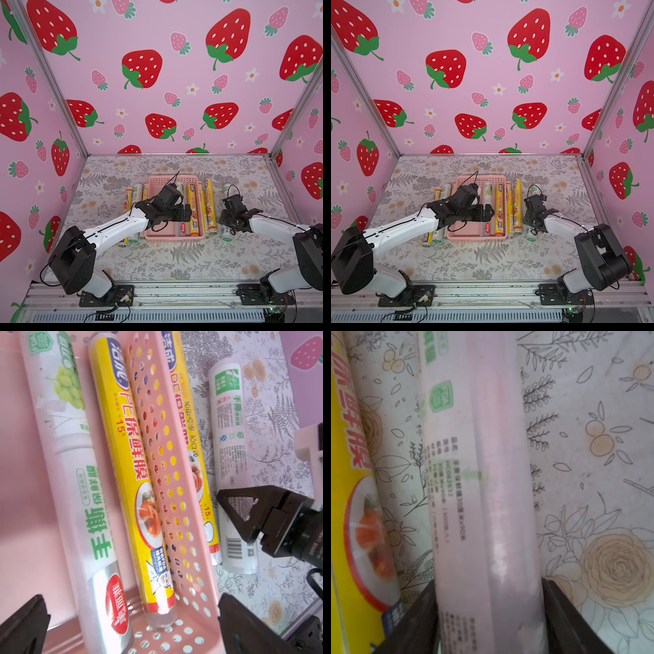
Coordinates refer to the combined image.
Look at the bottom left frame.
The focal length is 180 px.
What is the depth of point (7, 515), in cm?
17.7
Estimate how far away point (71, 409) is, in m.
0.17
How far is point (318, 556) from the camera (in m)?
0.17
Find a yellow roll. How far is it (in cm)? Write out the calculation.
Position in the image: (129, 465)
Opposite edges: (115, 477), (148, 470)
Size in pixels = sqrt((148 - 115)**2 + (477 - 470)**2) = 34 px
Physical size ~ 3.7 cm
Distance = focal length * physical size / size in pixels = 180 * 3.7 / 34 = 19.6 cm
